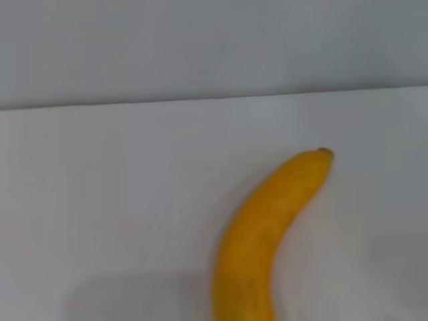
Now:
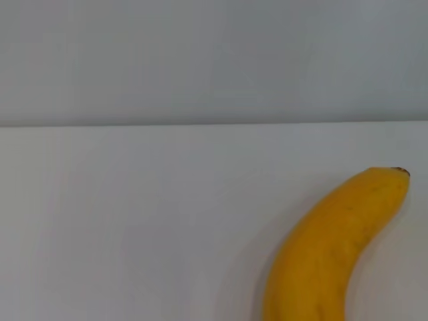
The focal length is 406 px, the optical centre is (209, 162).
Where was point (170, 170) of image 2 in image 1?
[131, 150]
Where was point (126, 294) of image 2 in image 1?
[101, 265]
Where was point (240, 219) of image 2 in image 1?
[191, 195]
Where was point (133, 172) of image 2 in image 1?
[98, 153]
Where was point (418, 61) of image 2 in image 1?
[347, 41]
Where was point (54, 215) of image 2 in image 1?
[33, 199]
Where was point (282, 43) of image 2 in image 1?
[226, 31]
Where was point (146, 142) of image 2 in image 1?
[107, 122]
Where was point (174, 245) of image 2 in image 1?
[137, 221]
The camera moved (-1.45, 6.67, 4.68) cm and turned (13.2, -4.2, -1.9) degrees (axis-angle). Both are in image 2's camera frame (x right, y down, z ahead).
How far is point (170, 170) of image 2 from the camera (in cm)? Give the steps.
In image 1: (131, 150)
Lens distortion: small
With the camera's turn undone = (131, 150) rotated by (-13.2, 4.2, 1.9) degrees = (159, 242)
Shift in y = 242 − 170 = 72 px
Pixels from centre = 242 − 162 = 80 px
Depth = (focal length × move down − pixels from centre × move ahead) / shift = (406 × 6.67 − 80 × 4.68) / 72 = (2708.02 − 374.4) / 72 = 2333.62 / 72 = 32.4 cm
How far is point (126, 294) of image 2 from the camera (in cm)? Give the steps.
In image 1: (101, 265)
Lens distortion: small
With the camera's turn undone = (101, 265) rotated by (-13.2, 4.2, 1.9) degrees = (119, 366)
Shift in y = 366 − 294 = 72 px
Pixels from centre = 366 − 162 = 204 px
Depth = (focal length × move down − pixels from centre × move ahead) / shift = (406 × 6.67 − 204 × 4.68) / 72 = (2708.02 − 954.72) / 72 = 1753.3 / 72 = 24.4 cm
